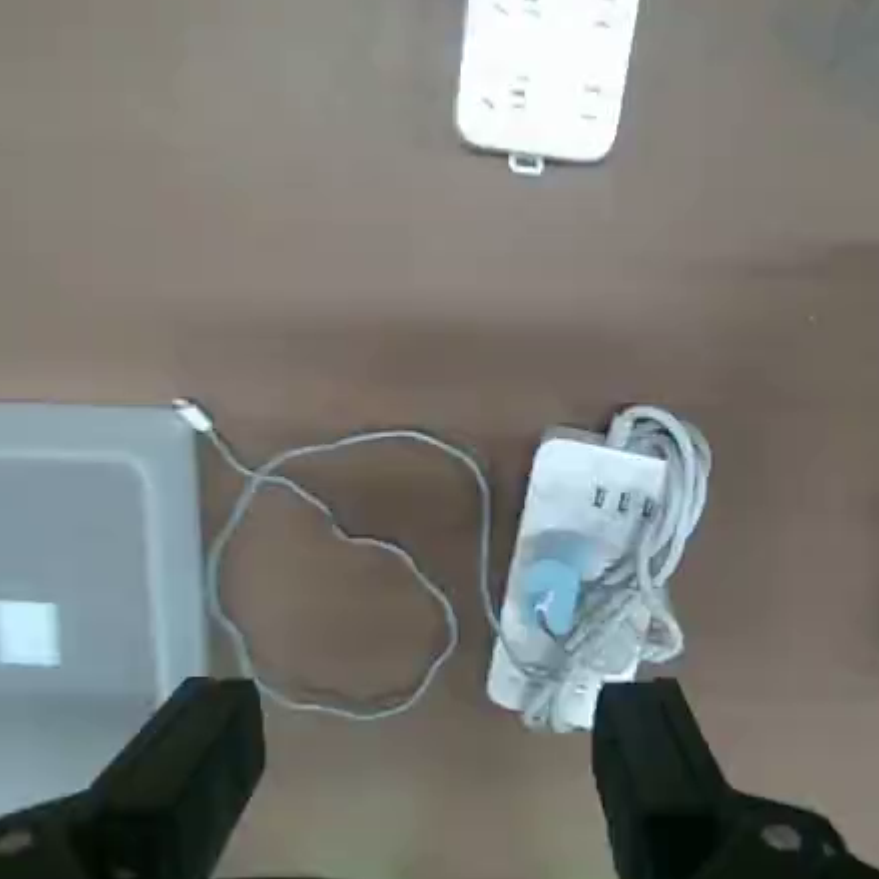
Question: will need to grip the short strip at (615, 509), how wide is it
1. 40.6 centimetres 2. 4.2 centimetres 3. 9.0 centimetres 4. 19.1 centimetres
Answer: 3

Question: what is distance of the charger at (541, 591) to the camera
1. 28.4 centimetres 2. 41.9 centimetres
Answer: 2

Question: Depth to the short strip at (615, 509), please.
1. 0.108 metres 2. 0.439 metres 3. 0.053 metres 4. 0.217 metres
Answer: 2

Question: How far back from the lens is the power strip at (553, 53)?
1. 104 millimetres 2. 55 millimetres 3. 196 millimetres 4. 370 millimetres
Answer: 4

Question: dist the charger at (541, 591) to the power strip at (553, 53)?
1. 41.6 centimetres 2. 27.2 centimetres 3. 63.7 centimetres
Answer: 2

